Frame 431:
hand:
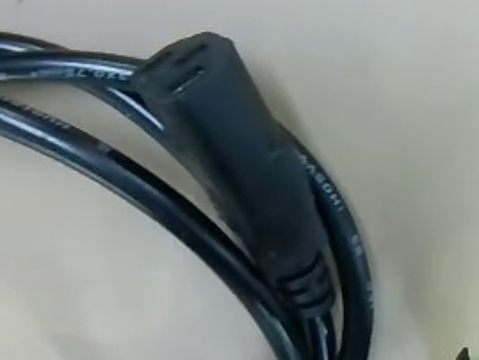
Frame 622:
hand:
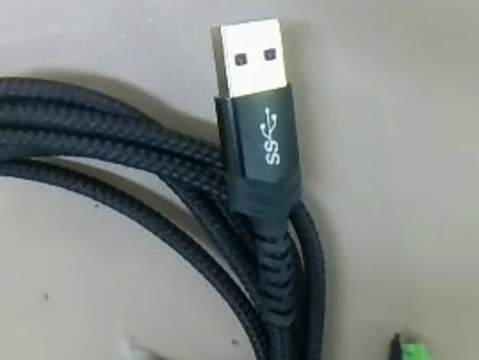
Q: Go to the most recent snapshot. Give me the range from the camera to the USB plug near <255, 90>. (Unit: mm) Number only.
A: 106
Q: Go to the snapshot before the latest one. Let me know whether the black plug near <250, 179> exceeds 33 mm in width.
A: no
